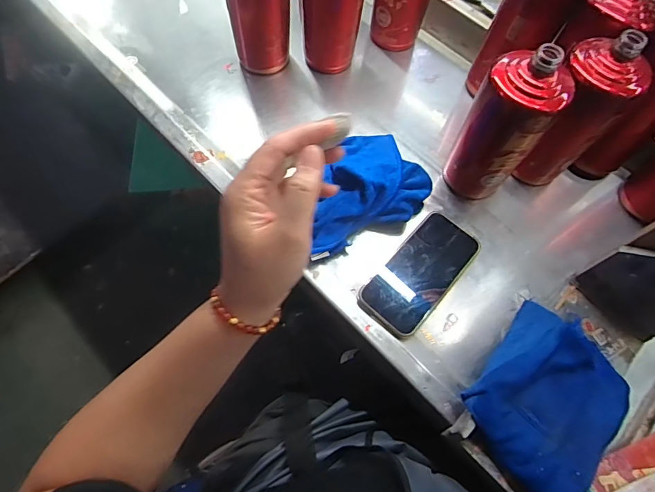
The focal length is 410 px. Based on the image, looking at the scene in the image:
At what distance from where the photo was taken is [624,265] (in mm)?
420

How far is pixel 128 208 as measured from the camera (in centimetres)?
127.2

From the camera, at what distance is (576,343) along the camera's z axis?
1.397 ft

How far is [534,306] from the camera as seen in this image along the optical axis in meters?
0.45

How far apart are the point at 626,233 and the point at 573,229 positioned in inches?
2.36

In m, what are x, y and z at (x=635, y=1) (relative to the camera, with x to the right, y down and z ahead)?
(0.328, -0.260, 0.437)

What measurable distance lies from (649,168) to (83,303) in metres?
1.35

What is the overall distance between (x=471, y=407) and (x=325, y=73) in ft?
1.66

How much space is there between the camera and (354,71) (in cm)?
63.1

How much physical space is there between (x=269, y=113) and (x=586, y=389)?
0.51m

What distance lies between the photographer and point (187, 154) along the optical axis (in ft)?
1.78

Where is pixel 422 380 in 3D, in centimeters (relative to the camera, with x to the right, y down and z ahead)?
(10.0, 14.2, 43.4)

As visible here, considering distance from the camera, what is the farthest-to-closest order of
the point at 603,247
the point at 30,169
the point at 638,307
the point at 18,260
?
1. the point at 30,169
2. the point at 18,260
3. the point at 603,247
4. the point at 638,307

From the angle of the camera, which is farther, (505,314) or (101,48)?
(101,48)

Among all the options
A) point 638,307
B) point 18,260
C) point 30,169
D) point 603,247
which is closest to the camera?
point 638,307

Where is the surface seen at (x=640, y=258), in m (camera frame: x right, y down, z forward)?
(0.303, 0.012, 0.399)

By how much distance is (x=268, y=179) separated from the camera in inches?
10.88

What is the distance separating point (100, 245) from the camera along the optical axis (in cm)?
124.7

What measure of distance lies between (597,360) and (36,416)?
1.22 m

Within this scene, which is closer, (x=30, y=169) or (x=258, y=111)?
(x=258, y=111)

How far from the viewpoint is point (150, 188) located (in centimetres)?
84.8

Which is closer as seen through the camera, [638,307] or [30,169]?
[638,307]

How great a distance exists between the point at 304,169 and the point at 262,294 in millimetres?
90
